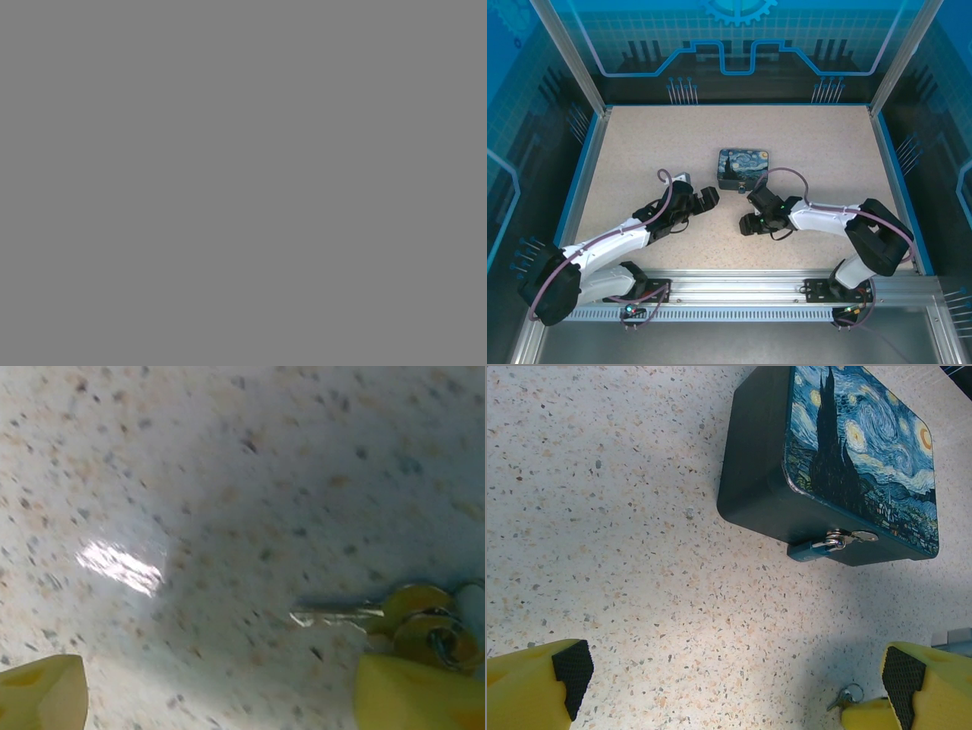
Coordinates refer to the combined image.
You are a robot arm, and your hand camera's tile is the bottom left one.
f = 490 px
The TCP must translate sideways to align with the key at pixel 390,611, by 1.3 in right.
